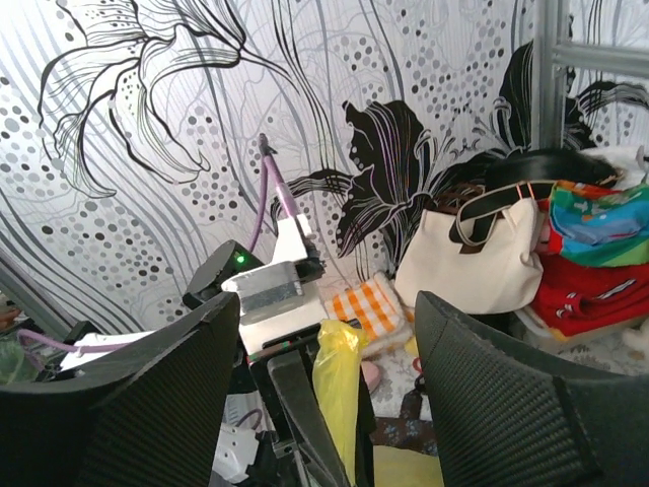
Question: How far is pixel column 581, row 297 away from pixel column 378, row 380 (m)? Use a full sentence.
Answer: The vector from pixel column 581, row 297 to pixel column 378, row 380 has a length of 0.382m.

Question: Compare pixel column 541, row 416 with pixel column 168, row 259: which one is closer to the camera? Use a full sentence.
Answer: In the depth comparison of pixel column 541, row 416 and pixel column 168, row 259, the closer one is pixel column 541, row 416.

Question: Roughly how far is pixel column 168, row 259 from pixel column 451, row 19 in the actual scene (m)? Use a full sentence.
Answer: Measured point to point, pixel column 168, row 259 and pixel column 451, row 19 are 0.660m apart.

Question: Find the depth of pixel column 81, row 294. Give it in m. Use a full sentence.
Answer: From where the picture was taken, pixel column 81, row 294 is about 0.720m away.

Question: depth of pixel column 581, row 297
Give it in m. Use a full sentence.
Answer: In this image, the depth of pixel column 581, row 297 is roughly 0.602m.

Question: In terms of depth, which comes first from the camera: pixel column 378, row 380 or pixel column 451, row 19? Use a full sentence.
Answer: Depth-wise, of pixel column 378, row 380 and pixel column 451, row 19, the nearer is pixel column 451, row 19.

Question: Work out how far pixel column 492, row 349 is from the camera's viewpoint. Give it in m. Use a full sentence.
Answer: From where the picture was taken, pixel column 492, row 349 is about 0.086m away.

